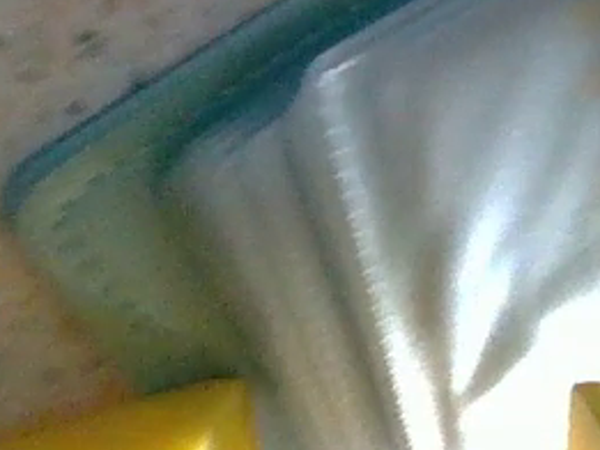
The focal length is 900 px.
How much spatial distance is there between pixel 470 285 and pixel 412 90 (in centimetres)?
2.7

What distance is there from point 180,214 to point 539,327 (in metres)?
0.051

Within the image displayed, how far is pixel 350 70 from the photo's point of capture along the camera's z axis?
0.078 meters

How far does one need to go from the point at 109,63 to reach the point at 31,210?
0.045 feet

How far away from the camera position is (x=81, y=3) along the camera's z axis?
72mm

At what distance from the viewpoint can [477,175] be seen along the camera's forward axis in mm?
93

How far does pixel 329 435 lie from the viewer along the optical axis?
101 millimetres

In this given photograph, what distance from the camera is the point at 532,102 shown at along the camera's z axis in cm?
9.3

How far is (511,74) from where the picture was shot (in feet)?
0.294

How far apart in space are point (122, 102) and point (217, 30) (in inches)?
0.41

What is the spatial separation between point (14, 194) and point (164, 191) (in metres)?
0.013

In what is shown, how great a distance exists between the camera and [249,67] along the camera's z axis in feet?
0.268

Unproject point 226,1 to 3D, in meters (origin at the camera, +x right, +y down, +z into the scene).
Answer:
(-0.007, -0.020, 0.079)

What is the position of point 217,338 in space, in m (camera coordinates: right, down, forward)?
(-0.008, 0.011, 0.092)

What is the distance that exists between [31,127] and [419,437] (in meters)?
0.058

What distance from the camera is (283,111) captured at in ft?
0.255

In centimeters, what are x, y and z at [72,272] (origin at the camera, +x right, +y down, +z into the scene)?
(-2.0, 0.4, 8.2)

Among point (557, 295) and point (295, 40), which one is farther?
point (557, 295)

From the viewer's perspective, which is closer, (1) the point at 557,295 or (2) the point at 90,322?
(2) the point at 90,322

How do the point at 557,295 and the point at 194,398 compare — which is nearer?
the point at 194,398

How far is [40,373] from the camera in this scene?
0.085 meters
